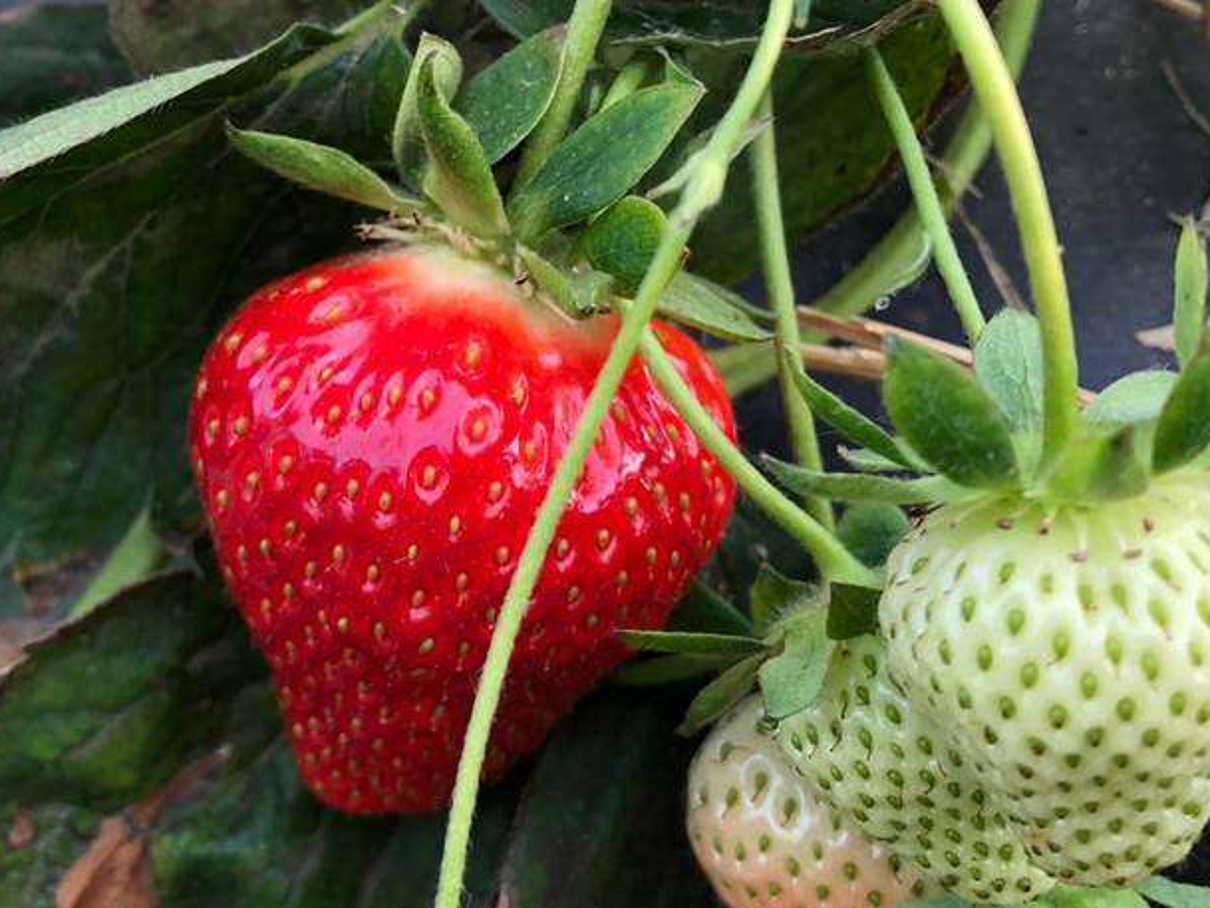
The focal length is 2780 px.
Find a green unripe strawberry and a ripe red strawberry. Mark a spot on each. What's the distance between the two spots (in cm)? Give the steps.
Green unripe strawberry: pixel (1091, 662), depth ≈ 17.6 cm
Ripe red strawberry: pixel (434, 509), depth ≈ 20.6 cm
Difference across the image ≈ 4.3 cm
Depth difference = 20.6 - 17.6 = 3.0 cm
Total distance = sqrt(difference across the image^2 + depth difference^2) = sqrt(4.3^2 + 3.0^2) = 5.2 cm
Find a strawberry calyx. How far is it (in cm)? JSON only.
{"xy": [1101, 440], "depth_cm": 17.5}
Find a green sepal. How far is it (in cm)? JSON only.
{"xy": [322, 169], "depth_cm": 20.6}
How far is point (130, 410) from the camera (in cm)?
24.9
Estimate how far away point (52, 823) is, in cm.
24.0
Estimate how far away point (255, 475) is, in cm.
21.2
